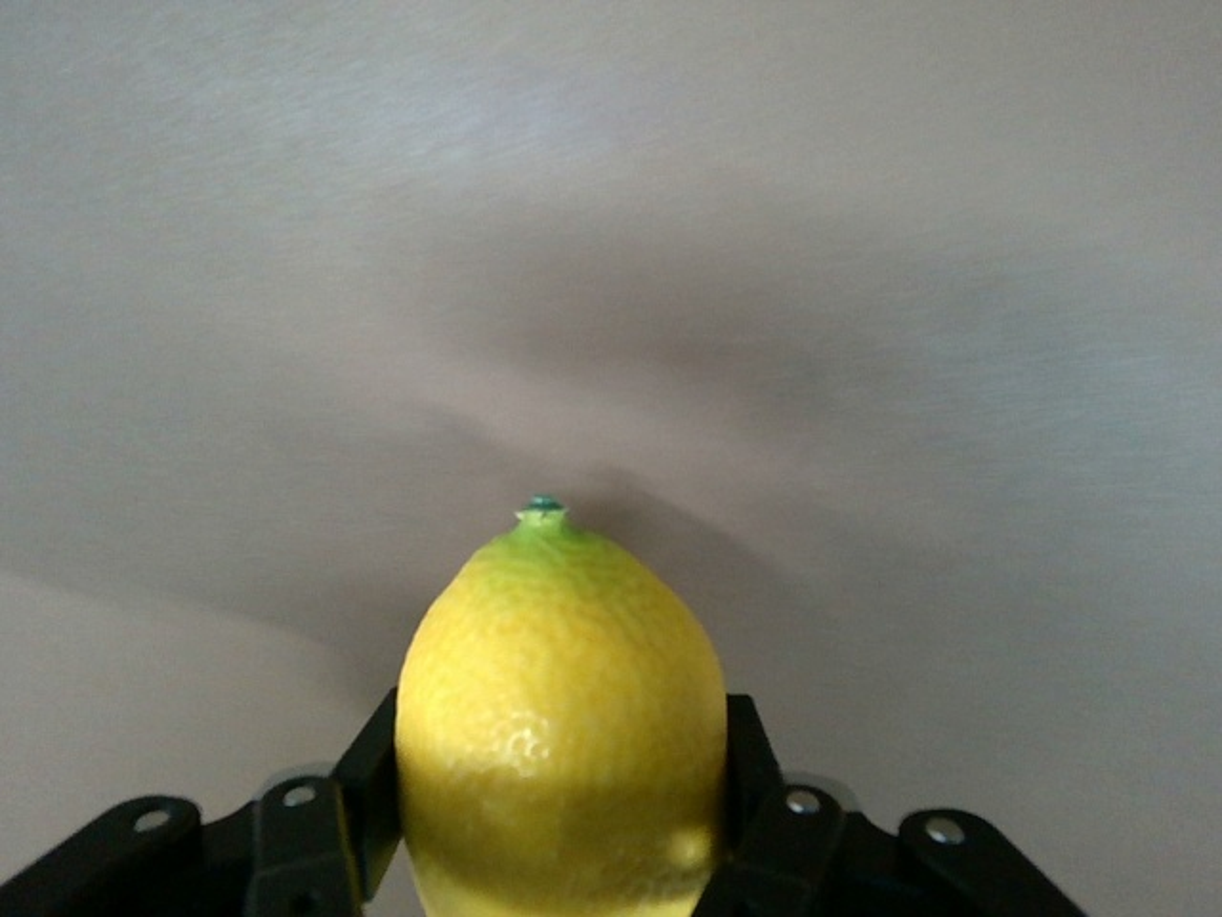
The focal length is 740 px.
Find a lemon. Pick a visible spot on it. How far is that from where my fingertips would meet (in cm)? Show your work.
Where the fingertips would meet: at (570, 746), depth ≈ 16.4 cm
Lemon: at (562, 721), depth ≈ 11.6 cm
Ahead = object depth - fingertip depth = 11.6 - 16.4 = -4.8 cm
Right of the fingertips ≈ 0.2 cm
Down from the fingertips ≈ -2.2 cm
Straight-line distance = √(ahead² + right² + down²) = √((-4.8)² + 0.2² + (-2.2)²) = 5.3 cm
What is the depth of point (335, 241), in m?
0.157
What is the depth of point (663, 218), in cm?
15.6
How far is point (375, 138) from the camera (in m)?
0.151
